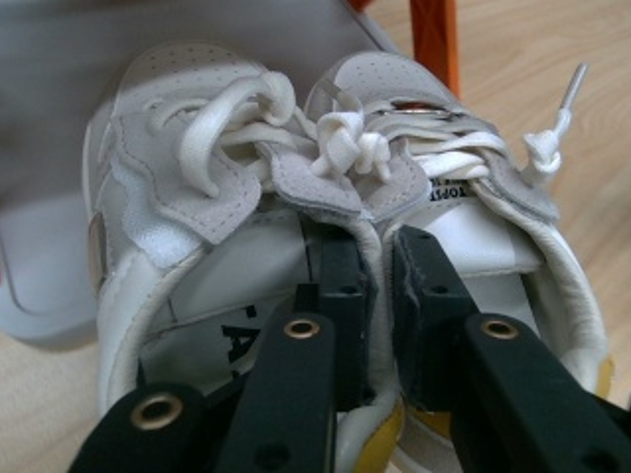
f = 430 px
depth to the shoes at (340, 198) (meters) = 0.10
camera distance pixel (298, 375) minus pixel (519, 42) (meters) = -0.25
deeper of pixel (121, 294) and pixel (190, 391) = pixel (121, 294)
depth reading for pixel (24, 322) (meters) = 0.17
